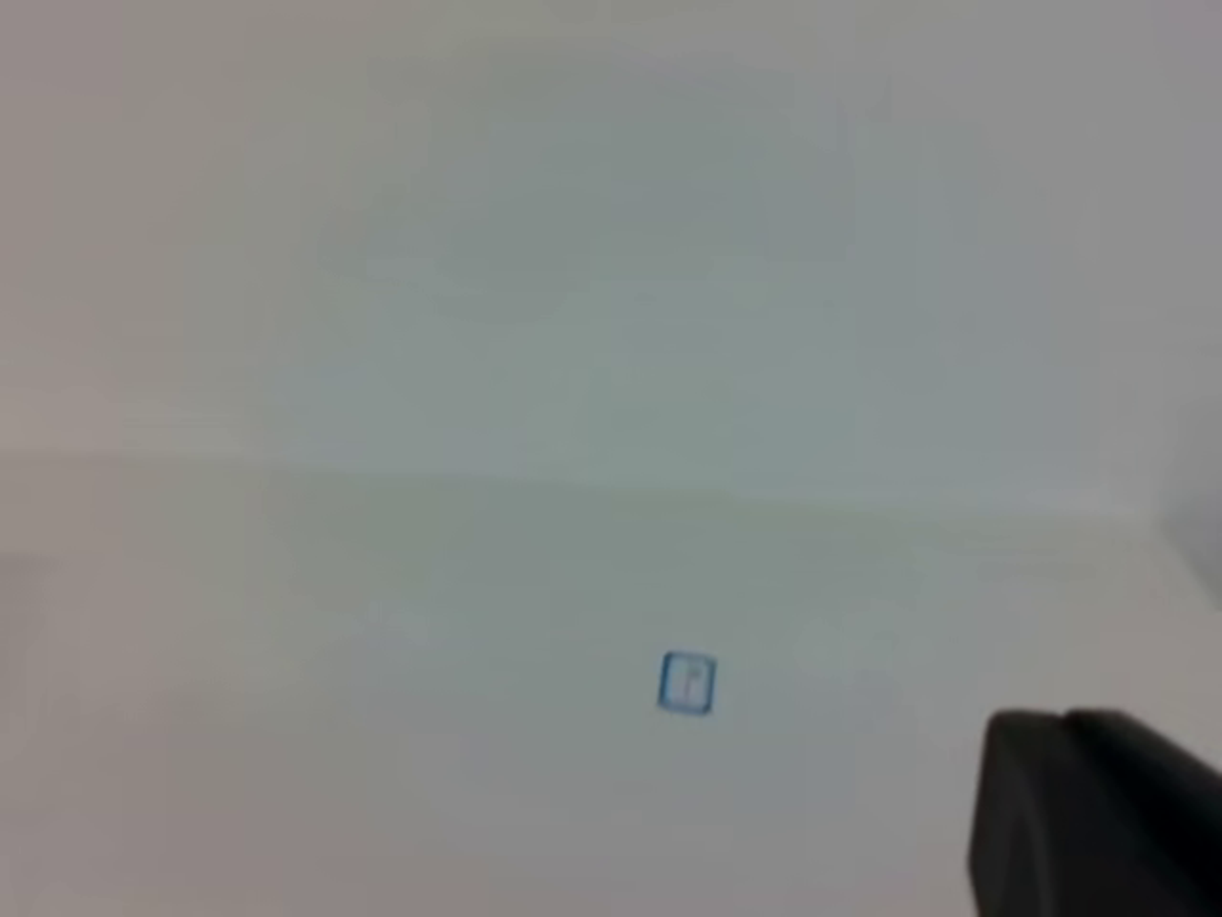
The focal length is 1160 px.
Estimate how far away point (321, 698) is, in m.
0.520
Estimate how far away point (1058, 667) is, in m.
0.593
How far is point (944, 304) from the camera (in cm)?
59.9
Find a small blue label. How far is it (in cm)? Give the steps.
Pixel: (690, 673)
Opposite edges: (662, 680), (713, 686)
Span in the image = √((713 − 662)² + (686 − 680)²) = 51 px
Physical span ≈ 2.5 cm
Distance = focal length × physical span ÷ span in the image = 1160 × 2.5 ÷ 51 = 56.9 cm
